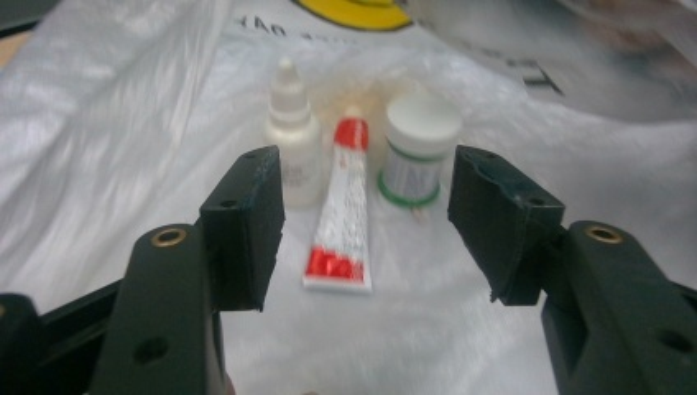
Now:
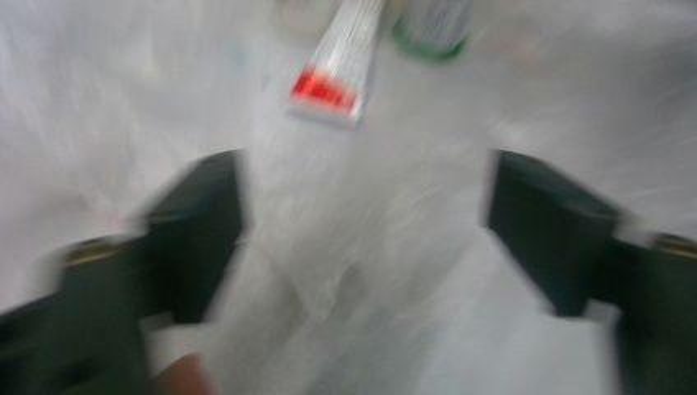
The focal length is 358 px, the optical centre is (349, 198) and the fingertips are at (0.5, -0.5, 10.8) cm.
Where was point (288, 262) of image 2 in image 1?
out of view
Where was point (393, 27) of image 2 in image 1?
[377, 177]
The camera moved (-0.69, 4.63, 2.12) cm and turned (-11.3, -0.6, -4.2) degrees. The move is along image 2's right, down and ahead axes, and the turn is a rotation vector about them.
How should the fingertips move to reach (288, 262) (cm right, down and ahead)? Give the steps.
Match in image 1: out of view, so can't triangulate
Estimated depth ≈ 12.7 cm
Right of the camera = (x − centre x) × depth ÷ focal length = (288 − 349) × 12.7 ÷ 358 = -2.2 cm
Down from the camera = (y − centre y) × depth ÷ focal length = (262 − 198) × 12.7 ÷ 358 = 2.3 cm
Offset = (right, down, depth) − fingertips = (-2.2, 2.3, 12.7) − (0.5, -0.5, 10.8) = (-2.7, 2.8, 1.9) cm
If I closed now, would that point be between the fingertips? no
